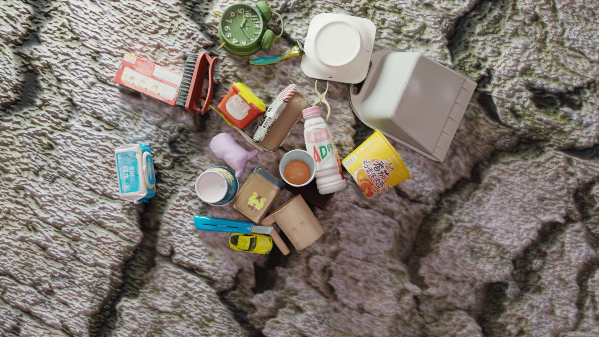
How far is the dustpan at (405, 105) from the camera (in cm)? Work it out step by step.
Edge pixels: (351, 84), (453, 137)
Physical size ≈ 27.9 cm
Size in the image = sqrt((453 - 351)^2 + (137 - 84)^2) = 115 px
Focal length ≈ 430 px
Depth = focal length * physical size / size in the image = 430 * 27.9 / 115 = 104.3 cm
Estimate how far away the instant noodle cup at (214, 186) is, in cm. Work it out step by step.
Edge pixels: (194, 186), (238, 186)
Physical size ≈ 9.9 cm
Size in the image = 238 - 194 = 44 px
Depth = focal length * physical size / size in the image = 430 * 9.9 / 44 = 96.8 cm
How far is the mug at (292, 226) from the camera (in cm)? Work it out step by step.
Edge pixels: (273, 241), (312, 213)
Physical size ≈ 11.3 cm
Size in the image = sqrt((312 - 273)^2 + (241 - 213)^2) = 48 px
Depth = focal length * physical size / size in the image = 430 * 11.3 / 48 = 101.2 cm
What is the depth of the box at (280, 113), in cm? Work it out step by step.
Edge pixels: (296, 85), (256, 144)
Physical size ≈ 16.2 cm
Size in the image = sqrt((296 - 256)^2 + (144 - 85)^2) = 71 px
Depth = focal length * physical size / size in the image = 430 * 16.2 / 71 = 98.1 cm
